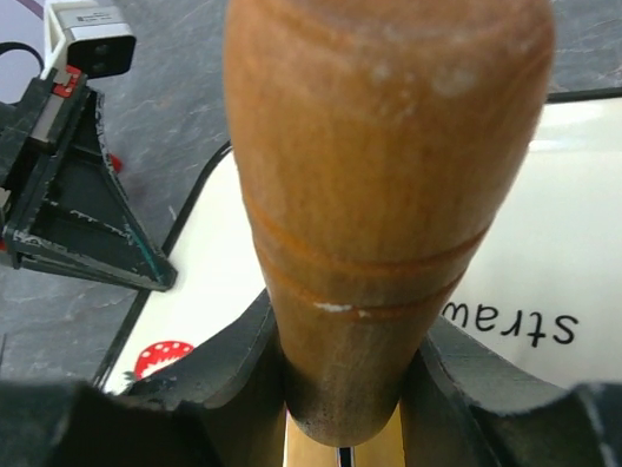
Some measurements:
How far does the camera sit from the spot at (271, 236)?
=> ~6.1cm.
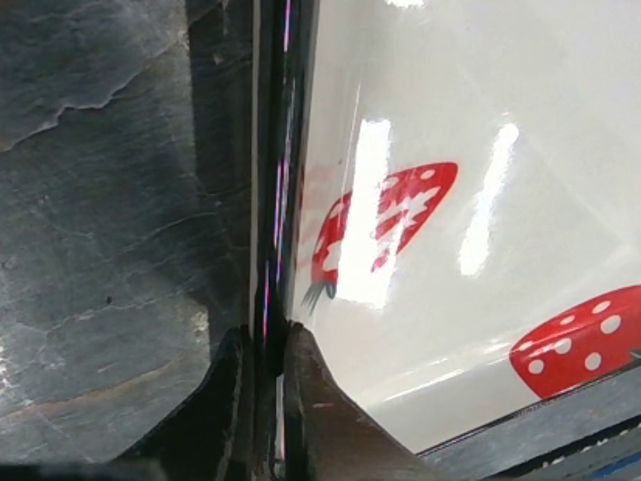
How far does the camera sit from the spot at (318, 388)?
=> ~10.5cm.
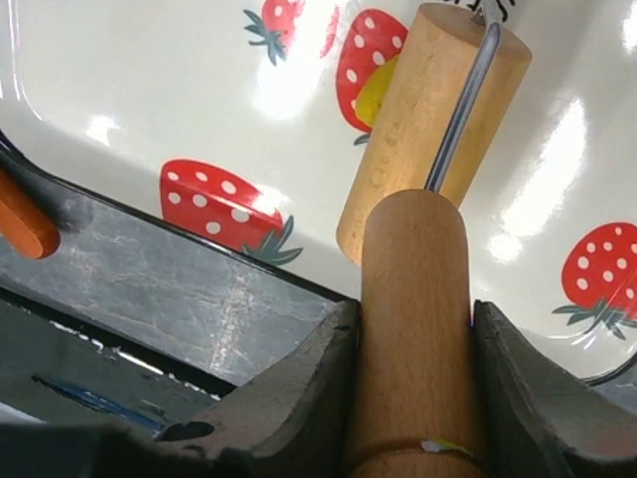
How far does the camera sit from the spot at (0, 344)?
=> ~46.9cm.
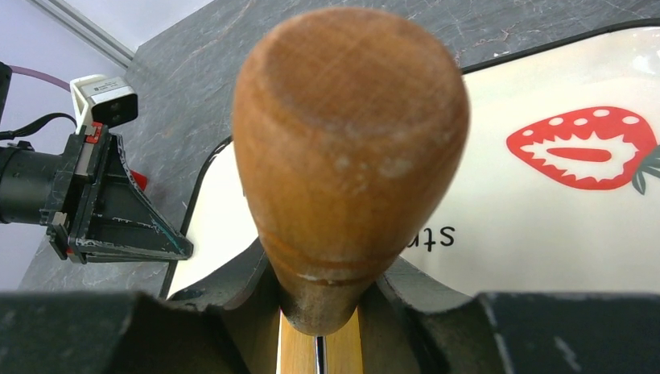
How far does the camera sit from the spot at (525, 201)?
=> ~17.6cm.
